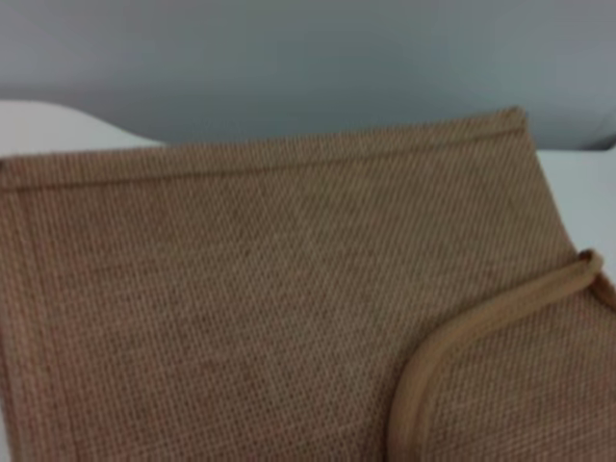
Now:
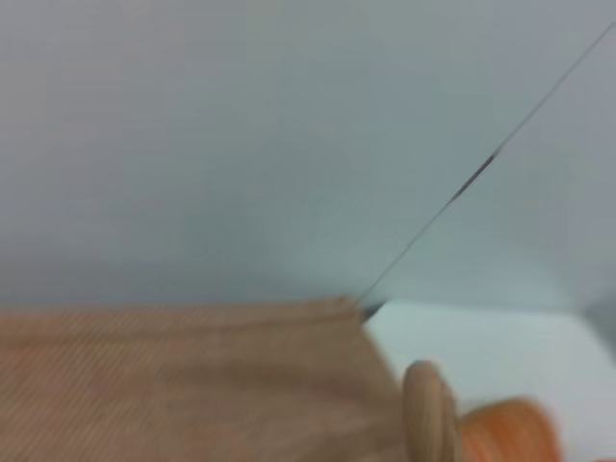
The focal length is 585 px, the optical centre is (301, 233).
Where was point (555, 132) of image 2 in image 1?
out of view
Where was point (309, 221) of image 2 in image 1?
[531, 42]
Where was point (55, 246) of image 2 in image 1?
[261, 87]
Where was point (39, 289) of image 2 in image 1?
[249, 133]
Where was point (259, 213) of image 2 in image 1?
[473, 35]
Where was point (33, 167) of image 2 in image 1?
out of view
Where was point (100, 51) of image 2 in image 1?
out of view
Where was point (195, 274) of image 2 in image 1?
[398, 113]
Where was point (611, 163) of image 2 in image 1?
out of view
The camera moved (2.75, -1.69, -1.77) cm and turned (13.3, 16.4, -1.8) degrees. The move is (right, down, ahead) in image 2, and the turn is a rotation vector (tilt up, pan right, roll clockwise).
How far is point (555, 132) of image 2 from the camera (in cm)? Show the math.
In image 1: out of view, so can't triangulate
Depth: about 46.3 cm
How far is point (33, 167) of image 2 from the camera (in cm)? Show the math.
In image 1: out of view, so can't triangulate
Depth: about 31.6 cm
